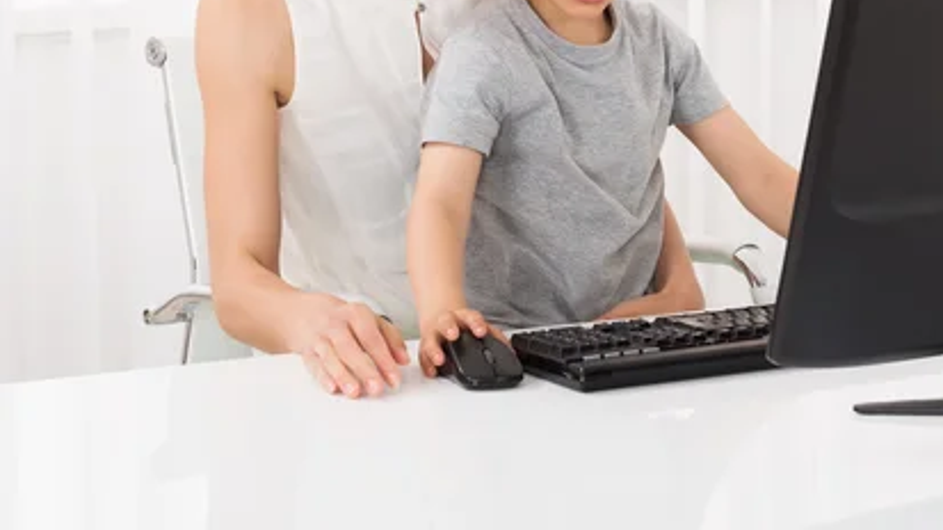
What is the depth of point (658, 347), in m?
3.240
